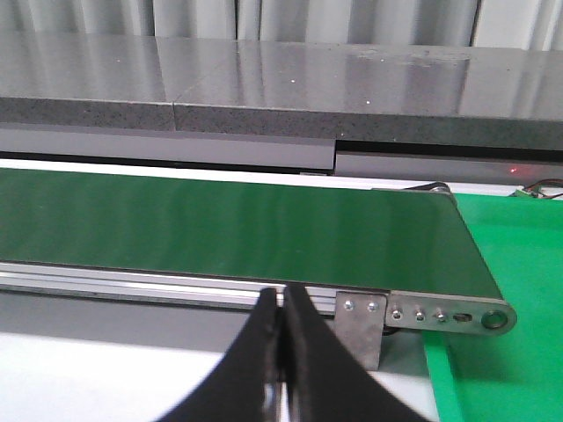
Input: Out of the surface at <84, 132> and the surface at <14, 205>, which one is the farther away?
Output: surface at <84, 132>
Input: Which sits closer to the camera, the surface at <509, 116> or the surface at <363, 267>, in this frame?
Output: surface at <363, 267>
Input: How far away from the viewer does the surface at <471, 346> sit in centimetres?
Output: 33.3
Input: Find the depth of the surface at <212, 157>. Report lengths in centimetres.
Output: 62.4
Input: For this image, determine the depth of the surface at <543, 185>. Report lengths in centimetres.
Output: 57.5
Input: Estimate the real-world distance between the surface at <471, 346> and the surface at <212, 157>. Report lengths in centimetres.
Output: 42.0
